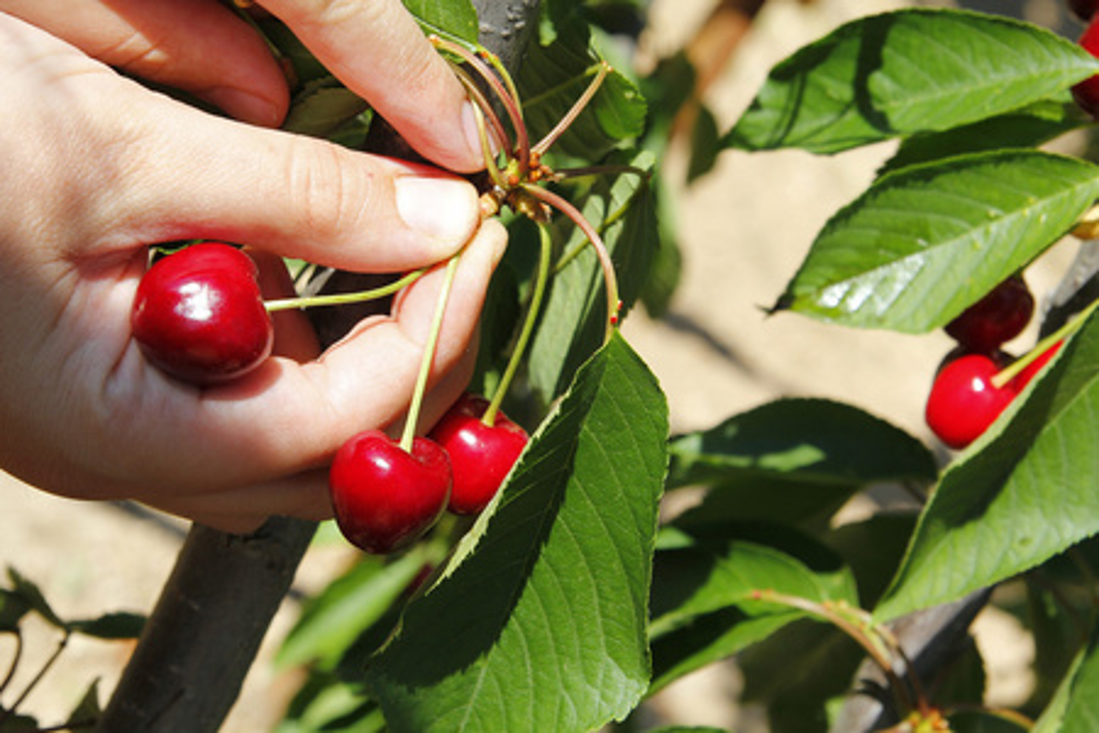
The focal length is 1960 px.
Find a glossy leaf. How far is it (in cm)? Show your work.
Pixel: (992, 135)
Edges: (880, 169), (1083, 113)
Size in pixels = sqrt((1083 - 880)**2 + (169 - 113)**2) = 211 px
Actual size ~ 4.1 cm
Depth = focal length * actual size / size in pixels = 1960 * 4.1 / 211 = 38.1 cm
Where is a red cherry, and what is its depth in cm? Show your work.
Pixel: (203, 313)
Edges: (159, 260), (247, 372)
Size in pixels = sqrt((247 - 159)**2 + (372 - 260)**2) = 142 px
Actual size ~ 2.1 cm
Depth = focal length * actual size / size in pixels = 1960 * 2.1 / 142 = 29.0 cm
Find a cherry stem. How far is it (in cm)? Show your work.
Pixel: (526, 328)
Edges: (492, 426), (548, 230)
Size in pixels = sqrt((548 - 492)**2 + (426 - 230)**2) = 204 px
Actual size ~ 3.3 cm
Depth = focal length * actual size / size in pixels = 1960 * 3.3 / 204 = 31.7 cm
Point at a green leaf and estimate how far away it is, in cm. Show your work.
Pixel: (799, 448)
Edges: (670, 448), (924, 448)
Size in pixels = 924 - 670 = 254 px
Actual size ~ 5.2 cm
Depth = focal length * actual size / size in pixels = 1960 * 5.2 / 254 = 40.1 cm
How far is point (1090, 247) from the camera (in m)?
0.38
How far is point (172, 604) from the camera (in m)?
0.35
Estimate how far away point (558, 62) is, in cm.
34.1
